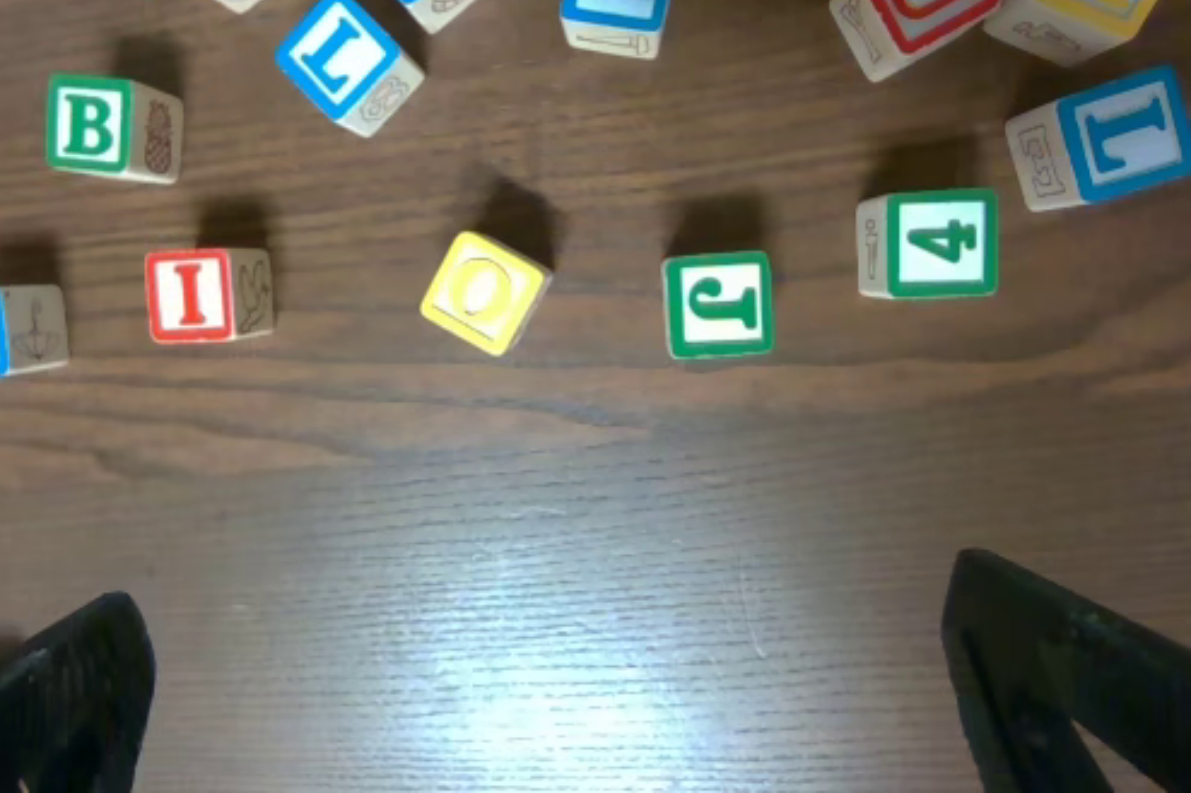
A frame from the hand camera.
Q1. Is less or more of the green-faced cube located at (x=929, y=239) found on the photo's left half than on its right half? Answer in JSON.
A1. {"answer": "less"}

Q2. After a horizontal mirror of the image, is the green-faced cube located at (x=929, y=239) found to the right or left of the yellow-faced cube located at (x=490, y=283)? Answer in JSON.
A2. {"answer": "left"}

